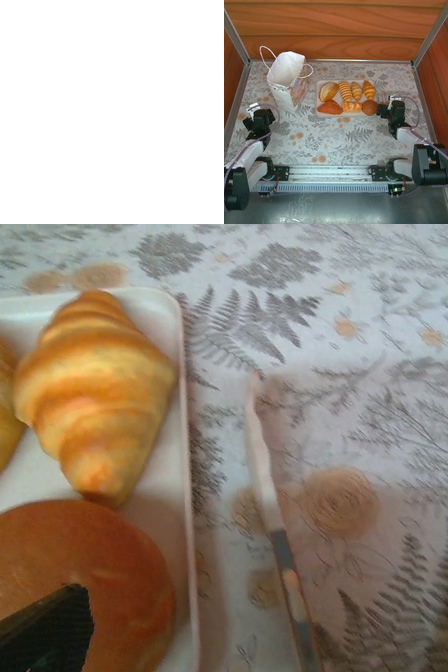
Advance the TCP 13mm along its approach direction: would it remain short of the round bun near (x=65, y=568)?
Yes.
